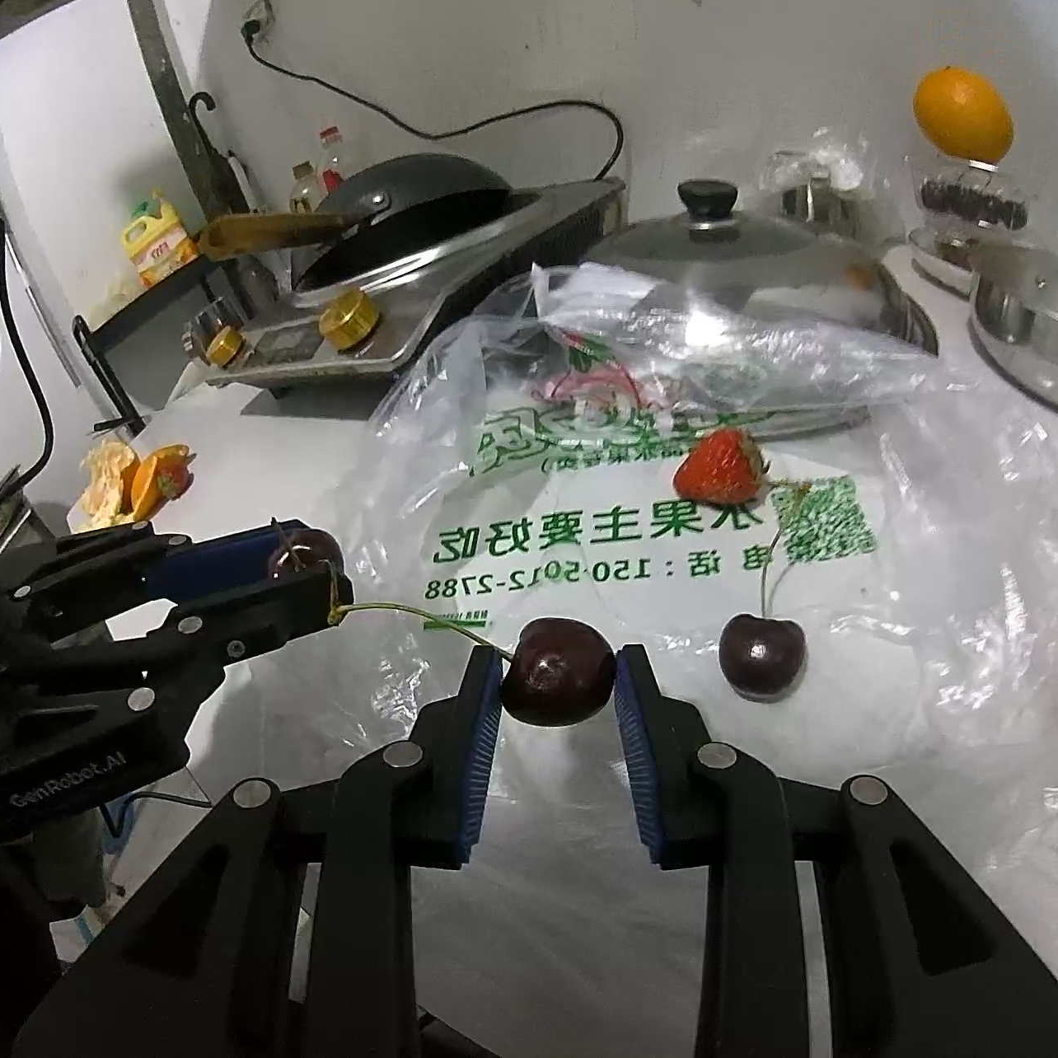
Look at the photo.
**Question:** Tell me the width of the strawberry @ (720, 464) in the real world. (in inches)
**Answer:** Somewhere near 1.4 in.

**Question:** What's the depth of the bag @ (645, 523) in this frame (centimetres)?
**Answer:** That's 22.3 cm.

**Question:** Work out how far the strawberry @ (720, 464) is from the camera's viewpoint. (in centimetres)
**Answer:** Looks like 20.1 cm.

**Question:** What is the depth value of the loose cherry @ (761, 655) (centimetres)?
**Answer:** 14.3 cm.

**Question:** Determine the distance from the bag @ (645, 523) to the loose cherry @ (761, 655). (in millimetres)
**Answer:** It's about 93 mm.

